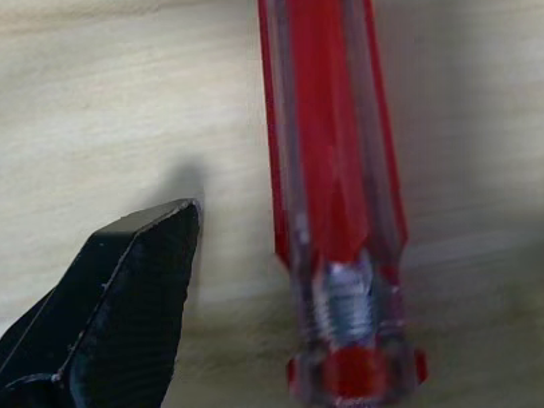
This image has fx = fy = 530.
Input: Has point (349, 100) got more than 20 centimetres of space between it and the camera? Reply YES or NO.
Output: NO
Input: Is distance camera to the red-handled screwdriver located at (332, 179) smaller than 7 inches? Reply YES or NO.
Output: YES
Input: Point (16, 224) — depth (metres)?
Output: about 0.119 metres
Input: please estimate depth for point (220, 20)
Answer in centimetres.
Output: about 12.3 centimetres
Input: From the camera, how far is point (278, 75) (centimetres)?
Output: about 10.0 centimetres
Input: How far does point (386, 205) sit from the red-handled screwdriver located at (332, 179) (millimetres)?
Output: about 11 millimetres
